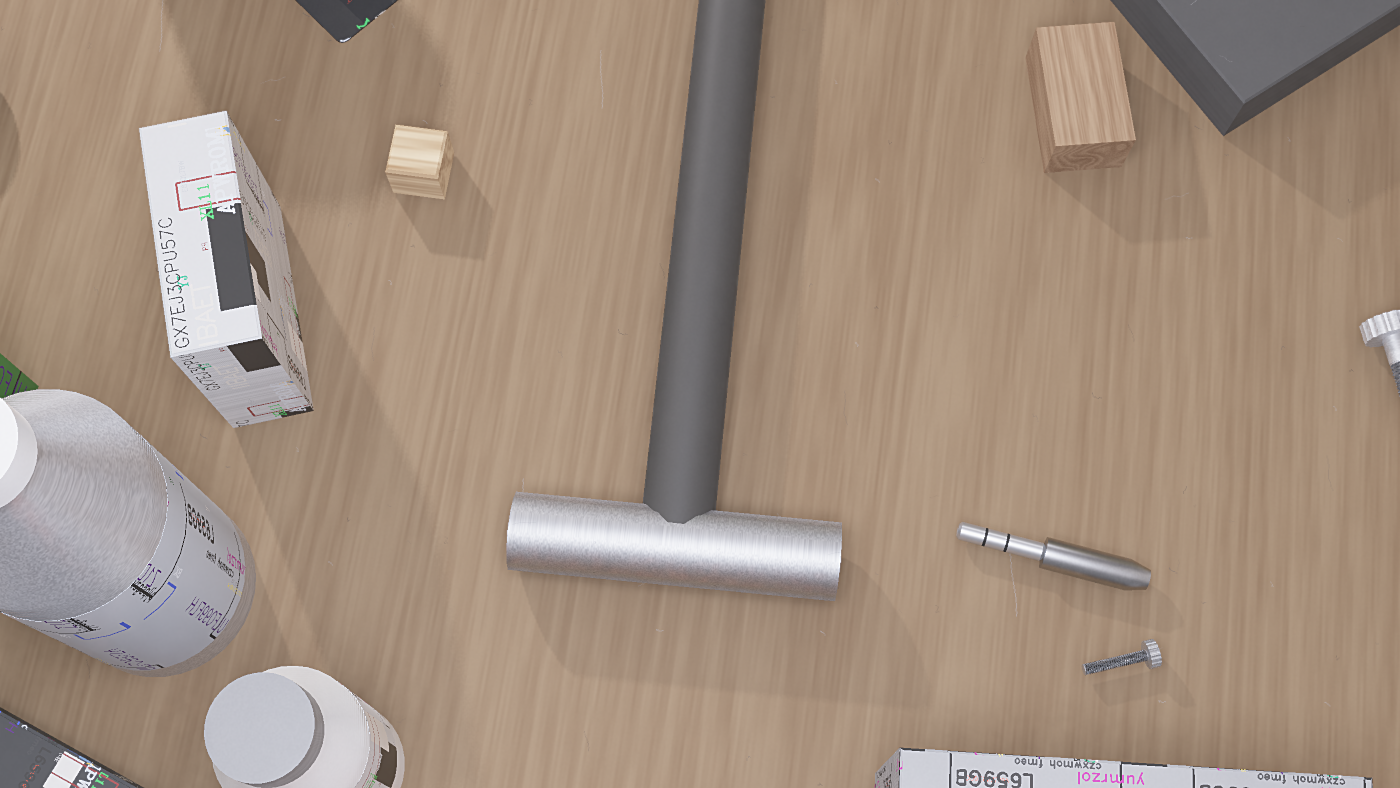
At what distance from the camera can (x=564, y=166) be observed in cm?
63.4

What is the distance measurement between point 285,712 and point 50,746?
0.431 ft

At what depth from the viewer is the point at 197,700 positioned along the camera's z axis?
1.878 ft

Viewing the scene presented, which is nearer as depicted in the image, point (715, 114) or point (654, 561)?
point (654, 561)

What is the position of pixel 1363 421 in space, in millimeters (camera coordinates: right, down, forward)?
(234, 10, 603)

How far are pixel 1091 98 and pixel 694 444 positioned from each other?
0.195 m

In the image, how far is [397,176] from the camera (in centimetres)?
61.5

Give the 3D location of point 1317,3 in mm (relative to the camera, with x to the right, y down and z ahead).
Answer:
(226, -143, 624)

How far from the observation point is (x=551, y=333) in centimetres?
61.3

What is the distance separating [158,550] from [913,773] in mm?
225

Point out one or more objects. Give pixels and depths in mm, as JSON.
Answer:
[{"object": "hammer", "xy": [692, 379], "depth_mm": 581}, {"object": "block", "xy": [420, 162], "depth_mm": 613}]

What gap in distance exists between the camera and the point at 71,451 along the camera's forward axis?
451 mm

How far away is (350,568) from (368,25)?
0.693 feet

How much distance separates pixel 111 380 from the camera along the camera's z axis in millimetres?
608

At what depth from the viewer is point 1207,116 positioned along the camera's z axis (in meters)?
0.639

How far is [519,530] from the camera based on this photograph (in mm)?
563

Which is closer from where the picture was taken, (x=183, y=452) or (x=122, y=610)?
(x=122, y=610)

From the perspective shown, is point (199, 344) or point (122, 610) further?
point (199, 344)
